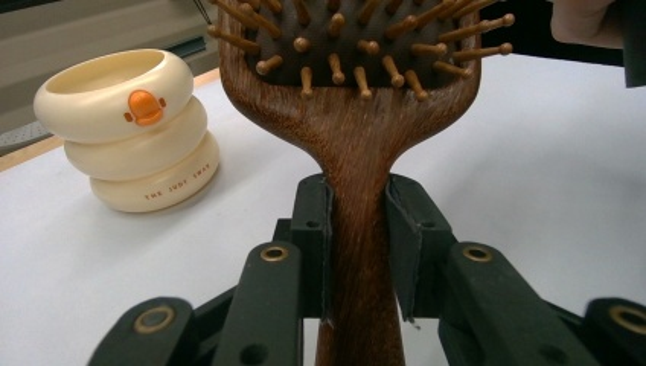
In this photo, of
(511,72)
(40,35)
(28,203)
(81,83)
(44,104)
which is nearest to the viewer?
(44,104)

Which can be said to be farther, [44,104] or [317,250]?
[44,104]

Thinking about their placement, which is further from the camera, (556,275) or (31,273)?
(31,273)

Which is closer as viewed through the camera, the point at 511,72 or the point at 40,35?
the point at 511,72

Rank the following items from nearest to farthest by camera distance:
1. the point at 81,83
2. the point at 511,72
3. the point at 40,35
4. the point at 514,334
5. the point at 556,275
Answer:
the point at 514,334
the point at 556,275
the point at 81,83
the point at 511,72
the point at 40,35

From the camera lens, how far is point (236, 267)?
20.8 centimetres

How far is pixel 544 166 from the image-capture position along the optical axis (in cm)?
24.8

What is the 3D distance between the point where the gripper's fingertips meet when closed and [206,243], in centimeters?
15.0

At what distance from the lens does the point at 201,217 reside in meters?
0.25

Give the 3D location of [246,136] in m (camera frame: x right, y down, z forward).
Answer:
(-0.076, -0.046, 0.331)

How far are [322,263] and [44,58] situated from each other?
1.46m

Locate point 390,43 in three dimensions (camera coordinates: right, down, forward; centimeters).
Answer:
(1.6, -3.3, 7.9)

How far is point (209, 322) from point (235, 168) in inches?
9.27

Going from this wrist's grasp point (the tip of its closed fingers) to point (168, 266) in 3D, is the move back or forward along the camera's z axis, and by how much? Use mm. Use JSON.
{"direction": "forward", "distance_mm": 102}

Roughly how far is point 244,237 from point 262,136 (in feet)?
0.43

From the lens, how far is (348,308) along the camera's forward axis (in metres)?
0.08

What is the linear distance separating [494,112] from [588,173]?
0.10m

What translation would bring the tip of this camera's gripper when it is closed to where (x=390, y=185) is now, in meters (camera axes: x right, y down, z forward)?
(0.007, -0.006, -0.027)

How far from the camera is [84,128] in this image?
203 millimetres

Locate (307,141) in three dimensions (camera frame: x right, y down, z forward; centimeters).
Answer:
(-0.4, -1.0, 8.0)

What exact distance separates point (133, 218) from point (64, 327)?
3.38 inches

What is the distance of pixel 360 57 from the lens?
0.254 feet

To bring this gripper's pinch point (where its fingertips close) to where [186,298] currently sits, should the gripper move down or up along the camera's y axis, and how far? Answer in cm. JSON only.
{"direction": "down", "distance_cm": 6.2}

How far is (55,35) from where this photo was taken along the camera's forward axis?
3.607 feet

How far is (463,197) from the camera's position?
23.2cm

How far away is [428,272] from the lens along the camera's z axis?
68mm
